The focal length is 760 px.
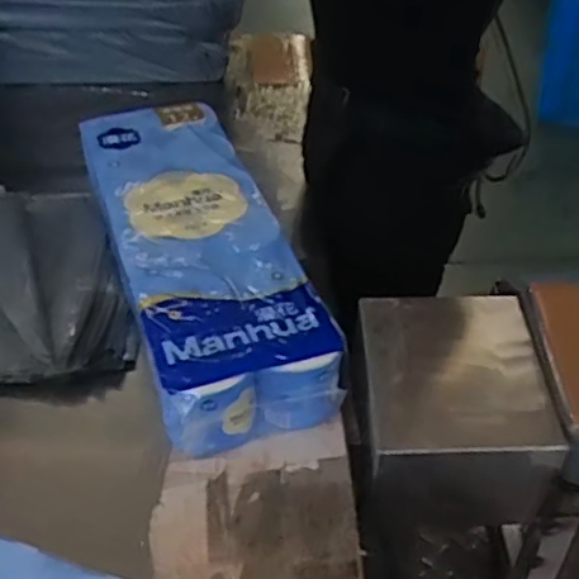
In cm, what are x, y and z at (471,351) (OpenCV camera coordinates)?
(22.0, 7.5, 90.9)

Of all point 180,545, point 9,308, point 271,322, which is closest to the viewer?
point 180,545

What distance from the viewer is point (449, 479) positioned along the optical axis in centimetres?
85.3

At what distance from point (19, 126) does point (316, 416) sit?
0.995m

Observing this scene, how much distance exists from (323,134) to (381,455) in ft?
1.704

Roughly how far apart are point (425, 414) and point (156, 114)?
0.662 meters

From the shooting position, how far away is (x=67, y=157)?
1592 mm

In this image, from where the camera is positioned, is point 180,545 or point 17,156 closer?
point 180,545

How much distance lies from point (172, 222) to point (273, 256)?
0.486 feet

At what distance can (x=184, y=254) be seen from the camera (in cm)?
95.1

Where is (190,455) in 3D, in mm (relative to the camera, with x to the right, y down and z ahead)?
(-111, 187, 855)

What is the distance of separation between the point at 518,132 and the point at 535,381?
0.501m

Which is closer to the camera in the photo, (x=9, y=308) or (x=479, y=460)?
(x=479, y=460)

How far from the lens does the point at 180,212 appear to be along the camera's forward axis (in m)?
1.028

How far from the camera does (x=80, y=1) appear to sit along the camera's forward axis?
138.2 cm

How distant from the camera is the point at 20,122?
5.057 feet

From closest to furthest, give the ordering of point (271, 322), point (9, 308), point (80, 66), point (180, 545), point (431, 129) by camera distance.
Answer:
point (180, 545)
point (271, 322)
point (9, 308)
point (431, 129)
point (80, 66)

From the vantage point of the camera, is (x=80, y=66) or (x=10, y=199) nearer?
(x=10, y=199)

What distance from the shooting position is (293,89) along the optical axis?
150.5 centimetres

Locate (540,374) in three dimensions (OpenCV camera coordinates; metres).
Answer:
(0.291, 0.099, 0.873)

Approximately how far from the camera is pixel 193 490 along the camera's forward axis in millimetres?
822

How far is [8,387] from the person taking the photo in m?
0.924

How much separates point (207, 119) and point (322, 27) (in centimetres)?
23.3
